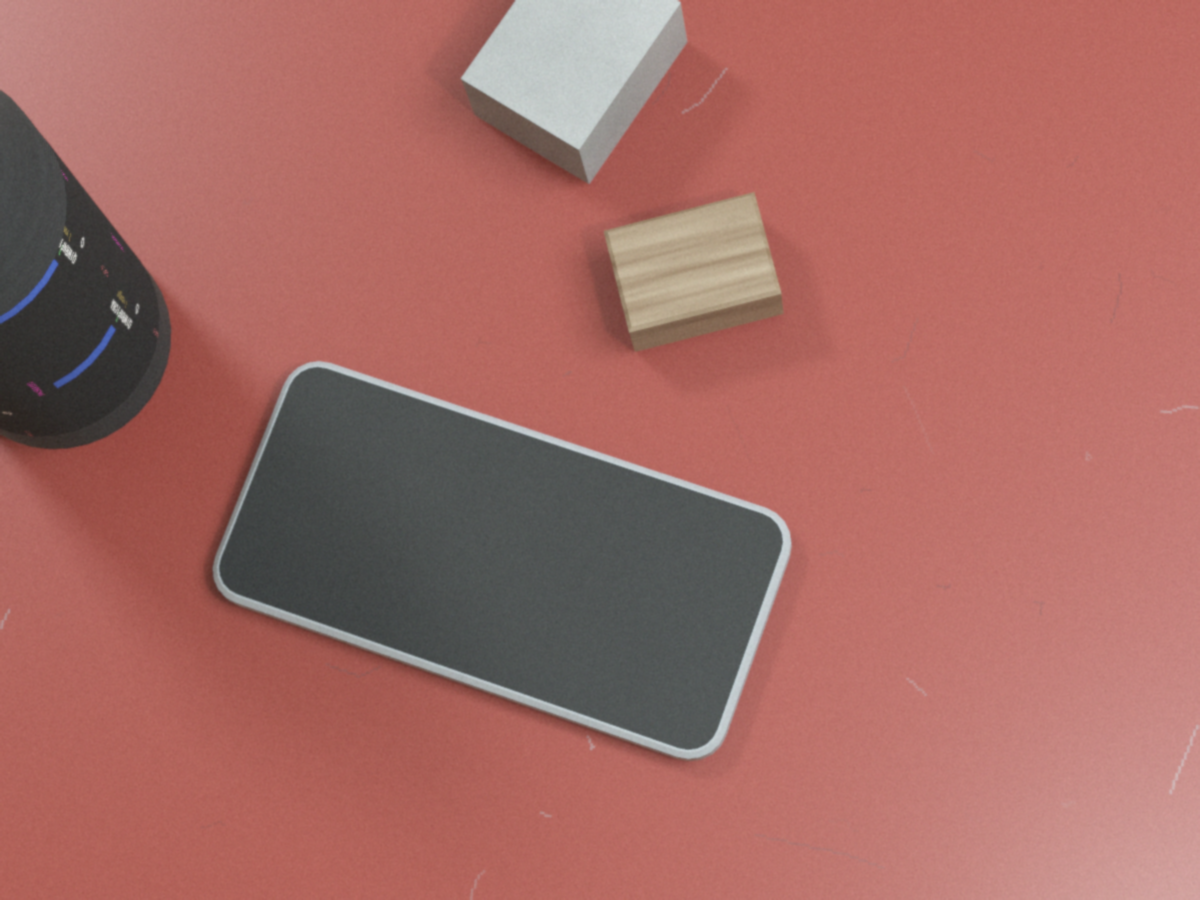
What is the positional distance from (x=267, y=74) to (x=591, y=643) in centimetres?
19.8

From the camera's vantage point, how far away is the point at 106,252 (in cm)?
79.3

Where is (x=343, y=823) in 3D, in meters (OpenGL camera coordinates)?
(-0.070, -0.102, -0.824)

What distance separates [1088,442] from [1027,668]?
0.216ft

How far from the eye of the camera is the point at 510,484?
83.5 cm

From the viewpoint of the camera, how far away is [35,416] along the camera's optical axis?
824 mm

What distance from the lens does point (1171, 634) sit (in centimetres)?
81.6

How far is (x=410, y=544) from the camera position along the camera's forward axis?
0.833 meters

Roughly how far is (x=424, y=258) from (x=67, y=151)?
11.2 centimetres

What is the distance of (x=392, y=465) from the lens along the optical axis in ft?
2.755

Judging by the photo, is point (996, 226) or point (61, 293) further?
point (996, 226)

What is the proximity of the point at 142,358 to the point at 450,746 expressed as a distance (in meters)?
0.138

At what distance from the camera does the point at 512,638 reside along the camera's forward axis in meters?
0.824

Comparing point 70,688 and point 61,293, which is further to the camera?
point 70,688

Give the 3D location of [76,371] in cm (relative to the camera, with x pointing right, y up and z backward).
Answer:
(-14.0, 2.1, -80.6)

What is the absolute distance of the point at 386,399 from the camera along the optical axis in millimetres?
845
